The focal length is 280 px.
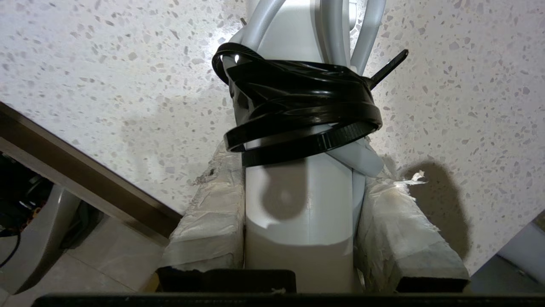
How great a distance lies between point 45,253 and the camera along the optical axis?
835mm

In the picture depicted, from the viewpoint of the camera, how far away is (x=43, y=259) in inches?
32.83

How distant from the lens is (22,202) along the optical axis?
32.28 inches

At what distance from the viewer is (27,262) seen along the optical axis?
825mm

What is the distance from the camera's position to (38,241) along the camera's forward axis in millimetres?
820
